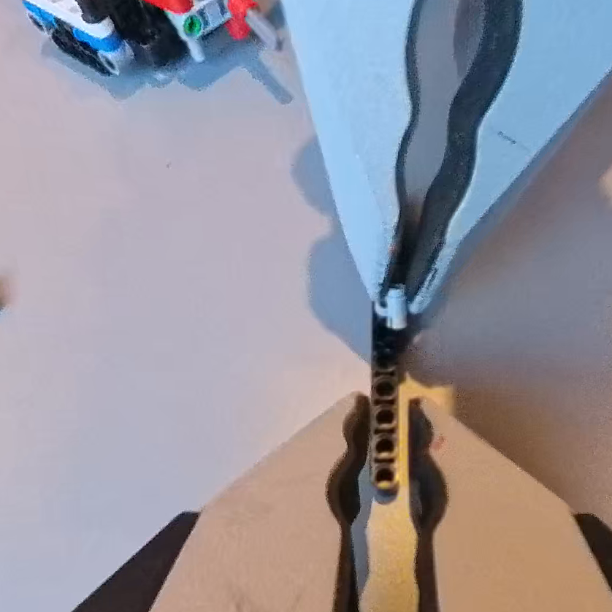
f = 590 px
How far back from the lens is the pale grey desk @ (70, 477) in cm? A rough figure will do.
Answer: ~16 centimetres
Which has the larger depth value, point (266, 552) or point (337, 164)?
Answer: point (337, 164)
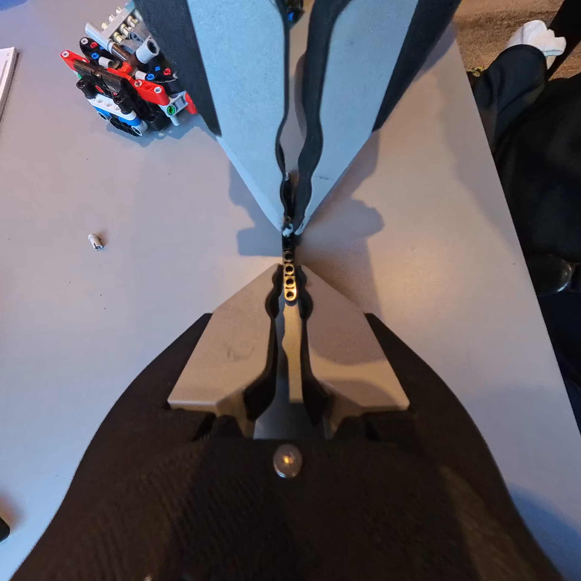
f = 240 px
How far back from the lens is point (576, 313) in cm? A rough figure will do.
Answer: ~17 centimetres
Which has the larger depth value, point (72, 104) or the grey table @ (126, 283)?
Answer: point (72, 104)
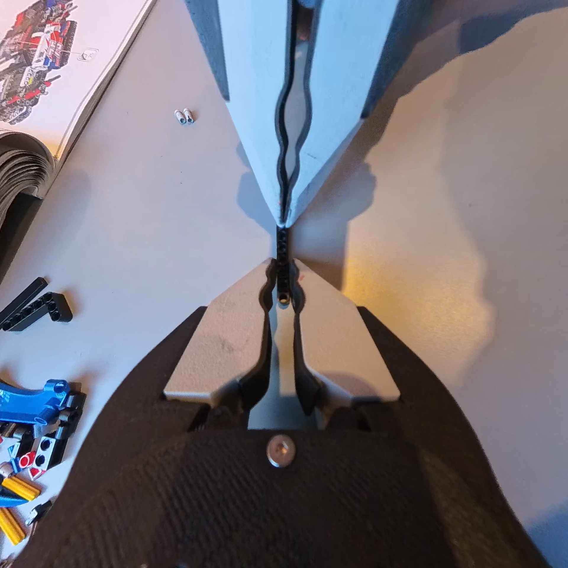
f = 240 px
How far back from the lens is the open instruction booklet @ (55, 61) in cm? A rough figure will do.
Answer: ~22 centimetres
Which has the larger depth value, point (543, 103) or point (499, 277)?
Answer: point (543, 103)
